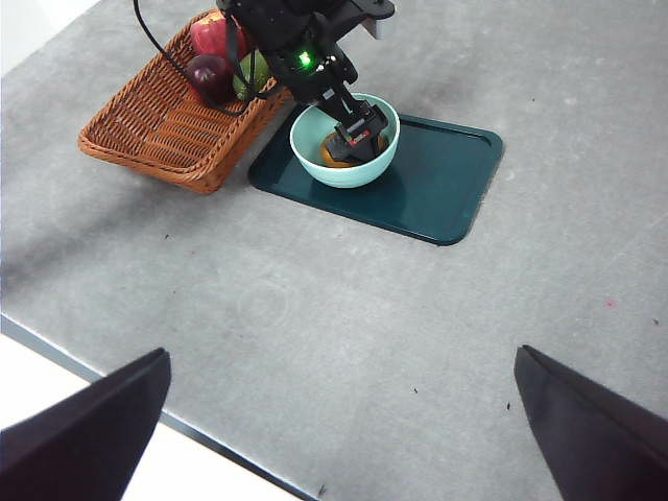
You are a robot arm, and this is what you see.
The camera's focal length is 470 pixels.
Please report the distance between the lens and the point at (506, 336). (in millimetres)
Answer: 412 millimetres.
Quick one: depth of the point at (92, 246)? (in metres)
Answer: That's 0.538 metres.
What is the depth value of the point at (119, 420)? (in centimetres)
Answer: I'd say 9.9 centimetres.
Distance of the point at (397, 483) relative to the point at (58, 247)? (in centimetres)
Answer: About 45.0 centimetres apart.
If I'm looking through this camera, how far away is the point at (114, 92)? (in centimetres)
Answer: Estimated at 70.3 centimetres.
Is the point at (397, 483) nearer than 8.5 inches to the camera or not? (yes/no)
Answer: no
